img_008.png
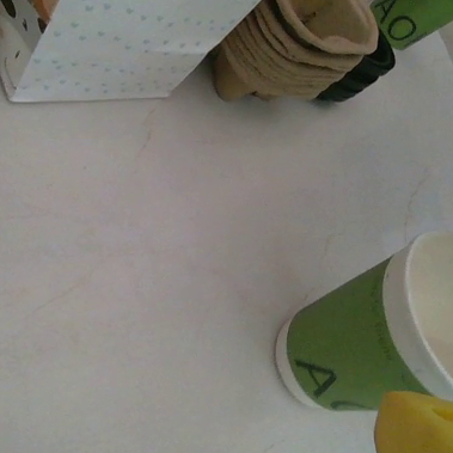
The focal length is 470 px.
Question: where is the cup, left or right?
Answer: Right.

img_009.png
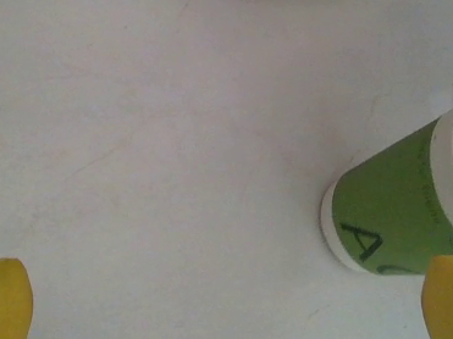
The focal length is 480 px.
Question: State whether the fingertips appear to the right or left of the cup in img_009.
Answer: Left.

